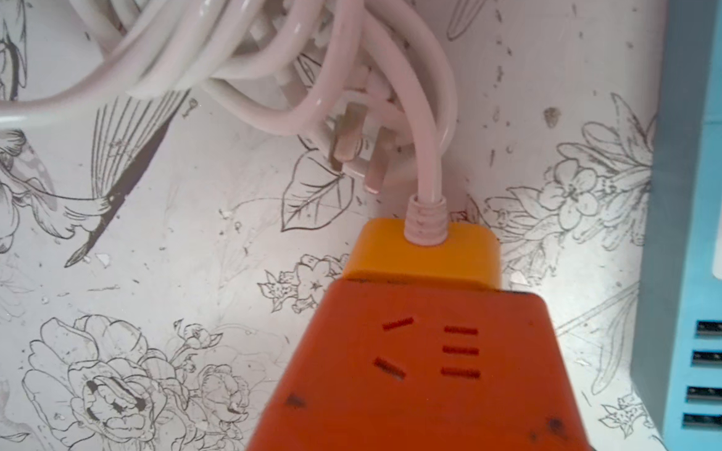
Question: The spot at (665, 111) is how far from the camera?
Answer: About 120 millimeters.

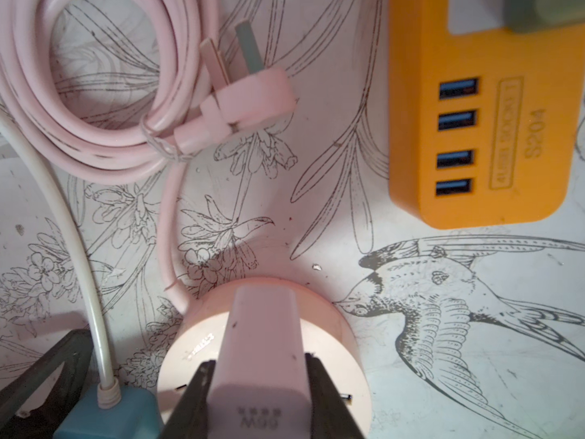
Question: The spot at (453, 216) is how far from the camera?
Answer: About 111 millimeters.

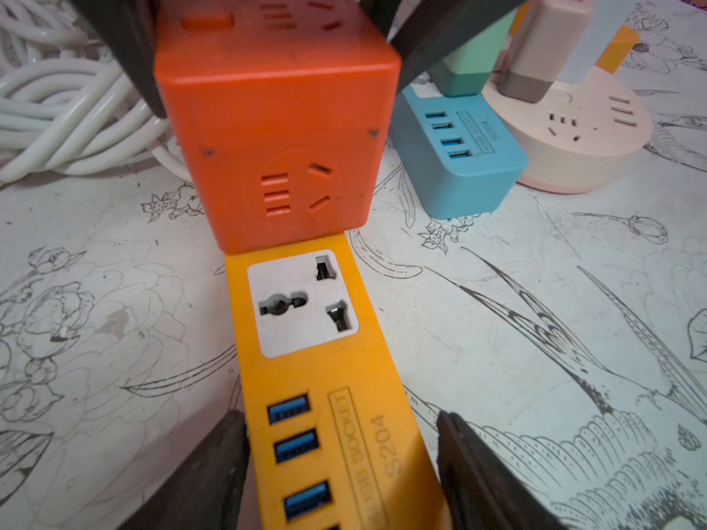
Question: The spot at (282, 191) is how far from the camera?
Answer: About 87 millimeters.

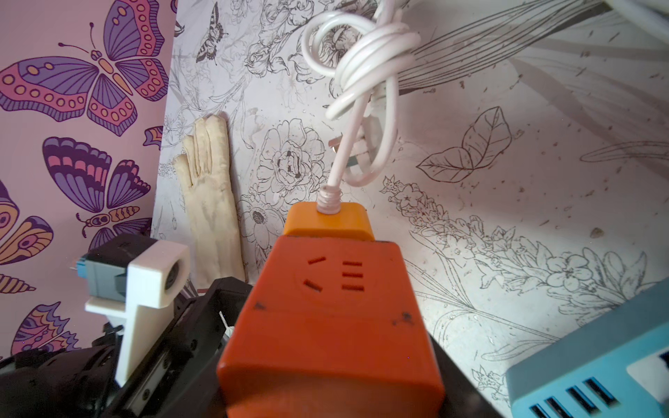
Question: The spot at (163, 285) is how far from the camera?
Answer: About 135 millimeters.

